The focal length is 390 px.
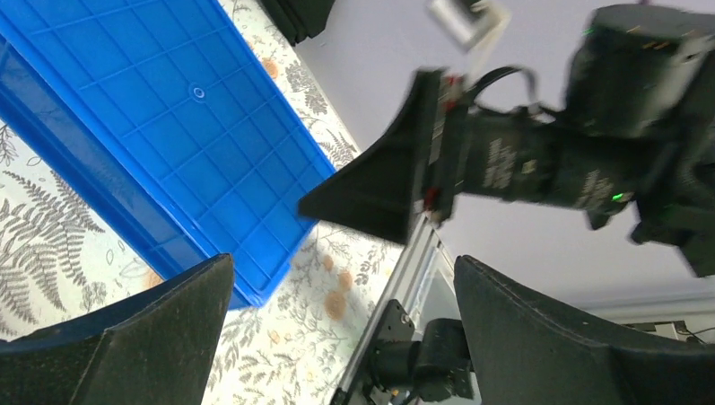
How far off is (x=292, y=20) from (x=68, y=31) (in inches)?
13.84

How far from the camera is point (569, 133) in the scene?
9.49 inches

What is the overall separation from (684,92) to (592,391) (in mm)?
206

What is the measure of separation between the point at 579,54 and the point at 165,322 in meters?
0.238

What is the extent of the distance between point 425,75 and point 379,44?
439 mm

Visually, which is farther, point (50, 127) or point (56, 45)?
point (50, 127)

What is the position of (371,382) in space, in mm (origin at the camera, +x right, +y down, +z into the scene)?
(19, 238, 501)

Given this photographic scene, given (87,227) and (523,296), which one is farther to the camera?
(87,227)

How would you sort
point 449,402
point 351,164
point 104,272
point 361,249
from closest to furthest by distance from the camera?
point 351,164 < point 104,272 < point 361,249 < point 449,402

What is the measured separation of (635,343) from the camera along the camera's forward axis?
0.067 m

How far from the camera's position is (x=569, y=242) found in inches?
26.76

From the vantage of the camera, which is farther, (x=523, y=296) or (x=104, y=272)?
(x=104, y=272)

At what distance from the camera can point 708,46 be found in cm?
18.6

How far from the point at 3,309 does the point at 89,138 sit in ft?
0.428

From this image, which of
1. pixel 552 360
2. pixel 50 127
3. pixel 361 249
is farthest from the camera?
pixel 361 249

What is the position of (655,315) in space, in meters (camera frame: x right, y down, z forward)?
(0.525, 0.200, 0.678)

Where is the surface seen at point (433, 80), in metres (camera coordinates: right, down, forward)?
(0.040, -0.064, 0.204)

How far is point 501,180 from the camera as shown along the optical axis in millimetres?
249

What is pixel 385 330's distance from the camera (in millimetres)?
555

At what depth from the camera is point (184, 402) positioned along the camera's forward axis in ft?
0.340

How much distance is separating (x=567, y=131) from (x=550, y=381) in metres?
0.202

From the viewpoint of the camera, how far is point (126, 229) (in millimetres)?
320

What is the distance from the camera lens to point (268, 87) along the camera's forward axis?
0.398m
